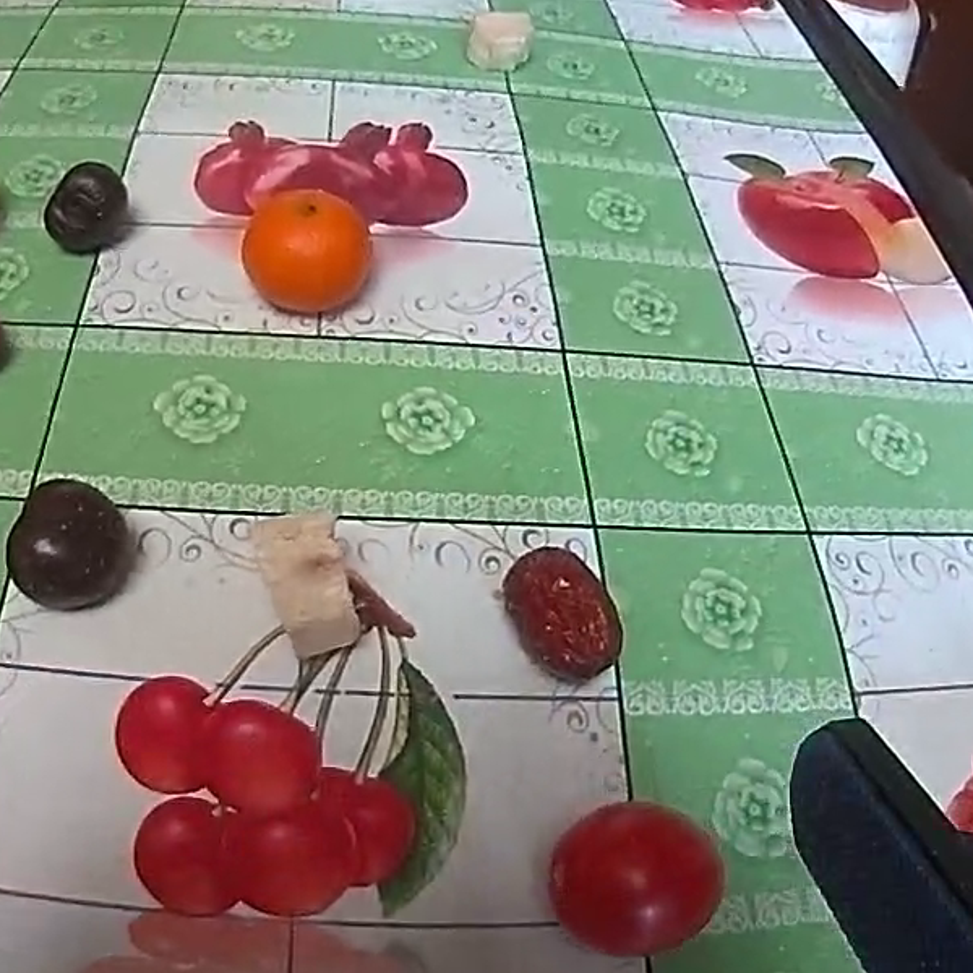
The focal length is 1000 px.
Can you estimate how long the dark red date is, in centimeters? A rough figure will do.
3 centimeters

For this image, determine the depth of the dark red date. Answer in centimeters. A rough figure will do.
20 centimeters

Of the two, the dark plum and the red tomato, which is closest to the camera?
the red tomato

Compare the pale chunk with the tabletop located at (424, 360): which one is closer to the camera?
the pale chunk

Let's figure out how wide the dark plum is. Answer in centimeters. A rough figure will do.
3 centimeters

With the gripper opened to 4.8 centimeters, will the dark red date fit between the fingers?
yes

